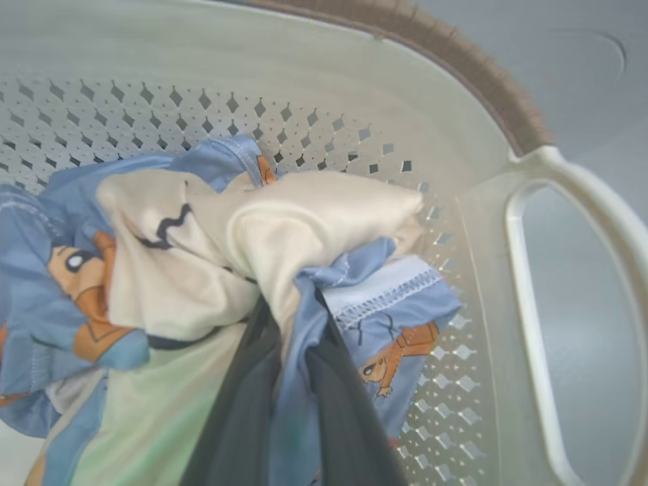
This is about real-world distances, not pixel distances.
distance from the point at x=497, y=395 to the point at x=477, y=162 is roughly 8.9 centimeters
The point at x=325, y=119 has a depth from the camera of 14.5 centimeters.
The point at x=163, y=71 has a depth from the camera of 12.0 centimeters.
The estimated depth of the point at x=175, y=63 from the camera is 11.8 centimeters.
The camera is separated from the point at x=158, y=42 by 11.0 centimeters.
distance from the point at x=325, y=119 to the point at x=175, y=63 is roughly 6.4 centimeters
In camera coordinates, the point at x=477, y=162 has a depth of 13.6 centimeters.
